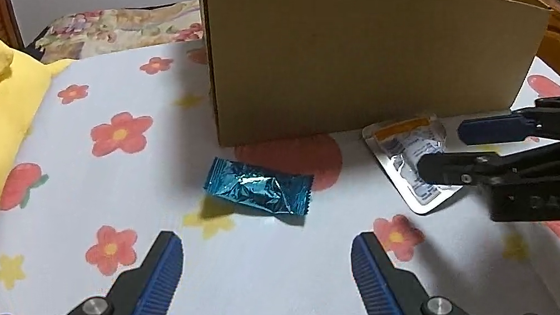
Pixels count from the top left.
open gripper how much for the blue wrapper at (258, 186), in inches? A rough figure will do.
It's about 1 inch across.
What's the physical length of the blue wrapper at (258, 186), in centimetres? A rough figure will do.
I'd put the blue wrapper at (258, 186) at 7 centimetres.
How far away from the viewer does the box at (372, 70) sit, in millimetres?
Maybe 225 millimetres.
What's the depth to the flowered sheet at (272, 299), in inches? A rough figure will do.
About 7 inches from the camera.
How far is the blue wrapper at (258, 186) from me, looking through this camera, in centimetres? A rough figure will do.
Its depth is about 21 centimetres.
